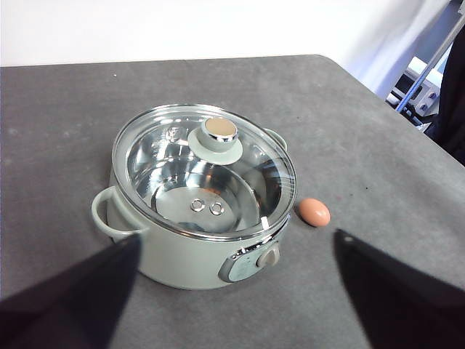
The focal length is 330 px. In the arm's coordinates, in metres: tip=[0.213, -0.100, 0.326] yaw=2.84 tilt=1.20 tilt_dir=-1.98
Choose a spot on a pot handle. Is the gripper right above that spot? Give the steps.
Pot handle: at (105, 195)
Spot straight below the gripper: below the picture
Gap right in the picture ≈ -0.104 m
Gap up in the picture ≈ 0.178 m
Picture right, in the arm's axes = (cos(yaw), sin(yaw)) = (cos(2.84), sin(2.84)) = (-0.955, 0.297)
Picture up, in the arm's axes = (-sin(yaw), cos(yaw)) = (-0.297, -0.955)
Move = gap right × picture right + gap up × picture up = -0.104 × (-0.955, 0.297) + 0.178 × (-0.297, -0.955) = (0.046, -0.201) m
Target = tip + move = (0.213, -0.100) + (0.046, -0.201) = (0.259, -0.301) m
Length of the move = √(0.046² + (-0.201)²) = 0.206 m
Lined up (within 0.02 m)? 0.206 ≥ 0.02, so no
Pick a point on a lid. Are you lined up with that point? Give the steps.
Lid: at (205, 174)
Spot straight below the gripper: below the picture
Gap right in the picture ≈ 0.016 m
Gap up in the picture ≈ 0.331 m
Picture right, in the arm's axes = (cos(yaw), sin(yaw)) = (cos(2.84), sin(2.84)) = (-0.955, 0.297)
Picture up, in the arm's axes = (-sin(yaw), cos(yaw)) = (-0.297, -0.955)
Move = gap right × picture right + gap up × picture up = 0.016 × (-0.955, 0.297) + 0.331 × (-0.297, -0.955) = (-0.114, -0.311) m
Target = tip + move = (0.213, -0.100) + (-0.114, -0.311) = (0.099, -0.411) m
Length of the move = √((-0.114)² + (-0.311)²) = 0.331 m
Lined up (within 0.02 m)? 0.331 ≥ 0.02, so no
